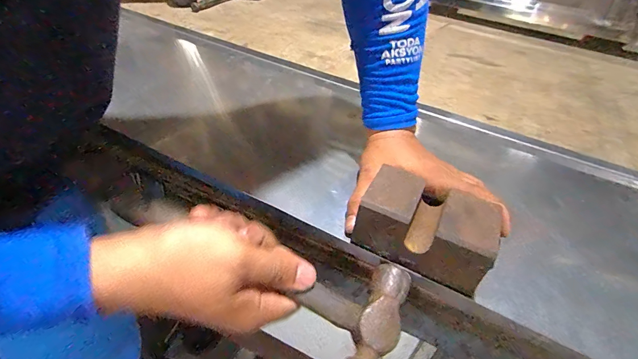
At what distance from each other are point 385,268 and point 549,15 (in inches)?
41.00

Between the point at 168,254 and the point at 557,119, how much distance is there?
0.613 meters

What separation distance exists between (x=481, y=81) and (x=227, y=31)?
52.6cm

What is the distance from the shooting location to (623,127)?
1.799ft

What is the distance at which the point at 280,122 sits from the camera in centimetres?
62.3

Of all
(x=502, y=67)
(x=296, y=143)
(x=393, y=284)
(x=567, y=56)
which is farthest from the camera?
(x=567, y=56)

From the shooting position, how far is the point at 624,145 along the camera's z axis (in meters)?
0.505

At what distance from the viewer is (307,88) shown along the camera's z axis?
0.594 m

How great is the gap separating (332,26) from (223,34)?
27.8cm

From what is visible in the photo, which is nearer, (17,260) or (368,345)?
(368,345)

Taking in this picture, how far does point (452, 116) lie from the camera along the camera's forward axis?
525mm

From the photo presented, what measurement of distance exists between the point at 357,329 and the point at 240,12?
0.813 metres

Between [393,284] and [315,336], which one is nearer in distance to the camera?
[393,284]

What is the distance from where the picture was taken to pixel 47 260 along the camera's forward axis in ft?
1.624

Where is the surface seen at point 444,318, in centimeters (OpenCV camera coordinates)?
(11.4, 12.6, 30.8)

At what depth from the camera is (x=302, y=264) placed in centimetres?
25.6

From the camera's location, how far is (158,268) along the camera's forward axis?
8.05 inches

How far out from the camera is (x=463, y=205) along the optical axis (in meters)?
0.282

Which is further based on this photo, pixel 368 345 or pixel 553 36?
pixel 553 36

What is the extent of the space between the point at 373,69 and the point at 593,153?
364 mm

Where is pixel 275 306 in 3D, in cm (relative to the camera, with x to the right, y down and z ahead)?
(-3.2, 9.3, 24.7)

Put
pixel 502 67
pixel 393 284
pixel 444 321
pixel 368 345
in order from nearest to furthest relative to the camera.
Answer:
pixel 368 345
pixel 393 284
pixel 444 321
pixel 502 67

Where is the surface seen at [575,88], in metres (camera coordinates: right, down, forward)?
(0.502, -0.178, 0.663)
